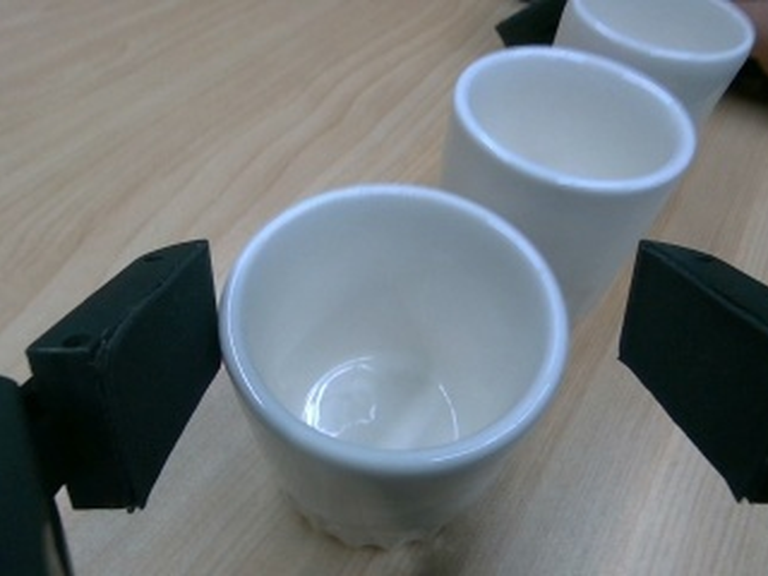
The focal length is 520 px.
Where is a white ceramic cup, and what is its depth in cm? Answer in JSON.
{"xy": [570, 142], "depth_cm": 16.3}
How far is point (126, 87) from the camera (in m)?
0.247
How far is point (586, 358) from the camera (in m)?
0.173
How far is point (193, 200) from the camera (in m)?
0.204
